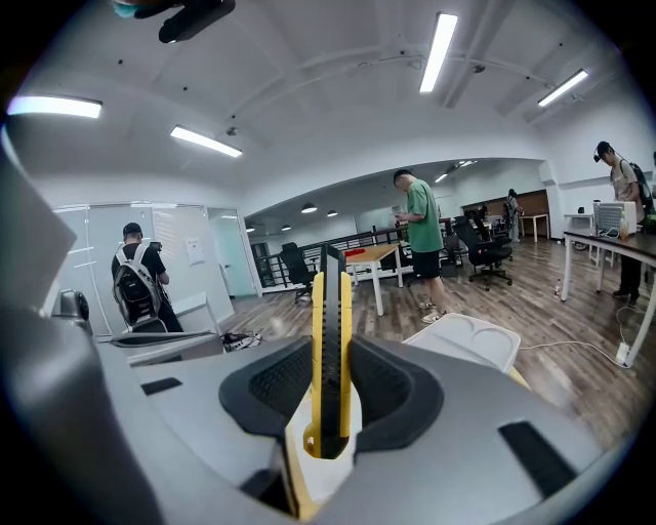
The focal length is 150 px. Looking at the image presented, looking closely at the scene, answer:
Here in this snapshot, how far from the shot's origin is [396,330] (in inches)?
56.69

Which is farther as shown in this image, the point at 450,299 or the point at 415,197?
the point at 450,299

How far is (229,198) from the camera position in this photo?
3.216 meters

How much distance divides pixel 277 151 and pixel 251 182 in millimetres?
986

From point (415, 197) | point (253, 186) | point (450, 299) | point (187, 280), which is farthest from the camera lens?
point (253, 186)

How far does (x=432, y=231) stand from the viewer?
1290mm

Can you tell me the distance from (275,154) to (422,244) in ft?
11.944

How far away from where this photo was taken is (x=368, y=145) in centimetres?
264.8

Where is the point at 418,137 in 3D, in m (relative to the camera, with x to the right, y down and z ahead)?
(1.731, -2.466, 2.376)

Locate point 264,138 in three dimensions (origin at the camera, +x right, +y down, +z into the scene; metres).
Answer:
(-1.506, -2.768, 2.818)

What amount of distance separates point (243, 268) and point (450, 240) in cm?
468.6

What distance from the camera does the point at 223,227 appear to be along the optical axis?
3.452 meters

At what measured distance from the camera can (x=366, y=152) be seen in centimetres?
269.0

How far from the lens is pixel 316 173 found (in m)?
3.009

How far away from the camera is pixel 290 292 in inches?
141.88

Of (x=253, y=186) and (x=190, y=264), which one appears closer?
(x=190, y=264)

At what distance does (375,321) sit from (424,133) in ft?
11.775
